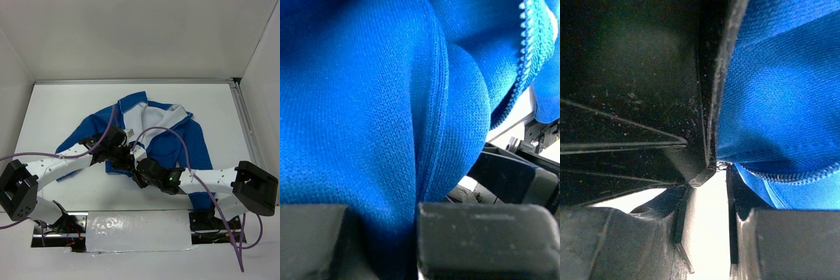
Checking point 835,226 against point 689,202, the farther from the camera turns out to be point 689,202.
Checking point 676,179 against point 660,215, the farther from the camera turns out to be point 676,179.
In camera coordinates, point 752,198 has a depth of 3.3in.
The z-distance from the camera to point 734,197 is 3.3in.
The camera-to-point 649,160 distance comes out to 2.9in.
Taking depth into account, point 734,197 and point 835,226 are 2.3in apart.
